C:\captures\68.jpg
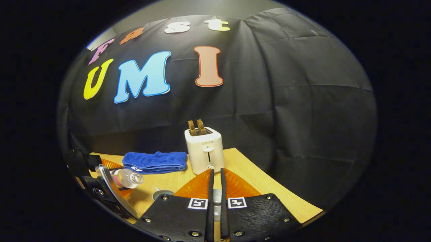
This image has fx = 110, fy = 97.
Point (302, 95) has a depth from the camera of 35 centimeters.
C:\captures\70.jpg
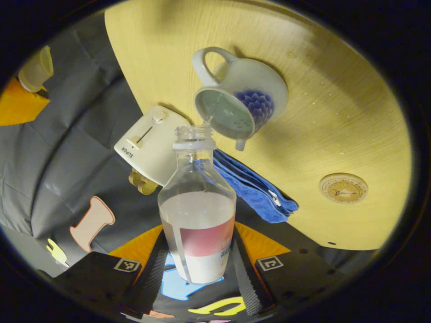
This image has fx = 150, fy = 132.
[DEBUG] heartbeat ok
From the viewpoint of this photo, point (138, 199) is 42 centimeters away.
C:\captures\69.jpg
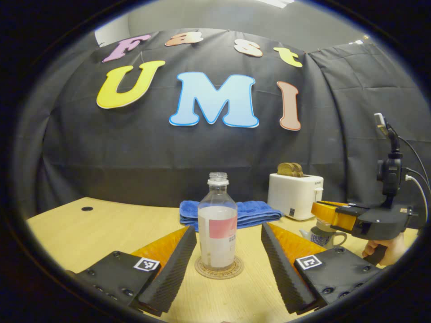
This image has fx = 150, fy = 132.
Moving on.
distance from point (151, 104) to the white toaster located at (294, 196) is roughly 60 centimeters
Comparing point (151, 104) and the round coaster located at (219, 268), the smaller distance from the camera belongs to the round coaster located at (219, 268).
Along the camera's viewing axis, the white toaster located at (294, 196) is 36 centimeters out.
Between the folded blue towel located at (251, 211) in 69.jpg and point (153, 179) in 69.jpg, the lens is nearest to the folded blue towel located at (251, 211) in 69.jpg.
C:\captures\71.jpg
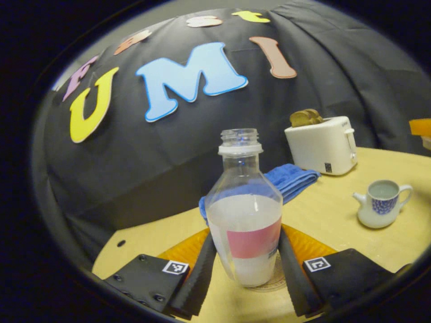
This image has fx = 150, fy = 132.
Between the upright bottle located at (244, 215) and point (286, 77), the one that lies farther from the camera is point (286, 77).
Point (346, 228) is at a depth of 12 centimeters.
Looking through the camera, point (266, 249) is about 9 centimeters away.
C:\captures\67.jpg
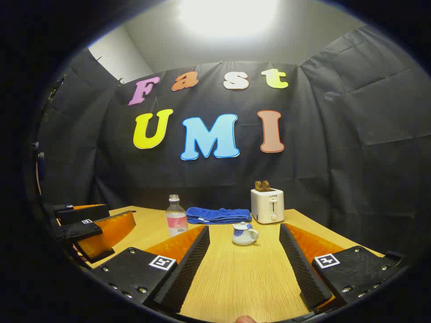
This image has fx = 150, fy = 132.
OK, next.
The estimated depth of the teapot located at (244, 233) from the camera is 37 centimeters.
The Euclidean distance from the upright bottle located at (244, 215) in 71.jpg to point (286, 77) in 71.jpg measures 54 centimeters.
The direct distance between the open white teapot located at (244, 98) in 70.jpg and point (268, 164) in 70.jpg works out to 21 centimeters.
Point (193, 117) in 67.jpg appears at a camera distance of 88 centimeters.
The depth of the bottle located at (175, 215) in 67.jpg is 35 centimeters.
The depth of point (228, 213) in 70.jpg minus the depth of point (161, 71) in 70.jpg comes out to -11 centimeters.
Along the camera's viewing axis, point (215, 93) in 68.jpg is 56 centimeters out.
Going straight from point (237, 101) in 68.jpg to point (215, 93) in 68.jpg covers 14 centimeters.
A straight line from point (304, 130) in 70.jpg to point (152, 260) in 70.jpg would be 23 centimeters long.
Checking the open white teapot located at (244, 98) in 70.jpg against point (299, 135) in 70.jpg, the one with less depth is the open white teapot located at (244, 98) in 70.jpg.
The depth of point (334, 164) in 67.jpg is 57 centimeters.
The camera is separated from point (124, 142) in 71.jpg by 43 centimeters.
